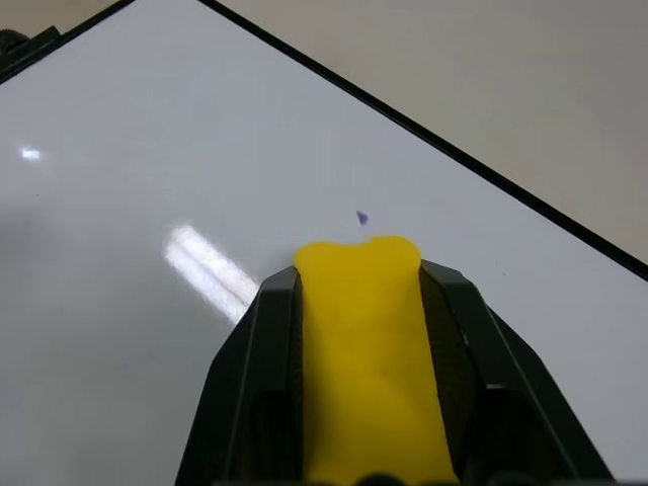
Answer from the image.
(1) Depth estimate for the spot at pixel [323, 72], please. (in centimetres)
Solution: The spot at pixel [323, 72] sits about 16.1 cm away.
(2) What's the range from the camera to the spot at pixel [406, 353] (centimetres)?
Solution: Roughly 8.6 cm from the viewpoint.
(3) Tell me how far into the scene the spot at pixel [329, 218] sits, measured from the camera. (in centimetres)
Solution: About 13.3 cm.
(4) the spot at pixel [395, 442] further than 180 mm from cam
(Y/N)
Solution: N
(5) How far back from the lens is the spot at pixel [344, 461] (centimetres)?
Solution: It's roughly 7.6 cm from the lens.
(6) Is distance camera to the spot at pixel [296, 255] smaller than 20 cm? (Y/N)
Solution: Y
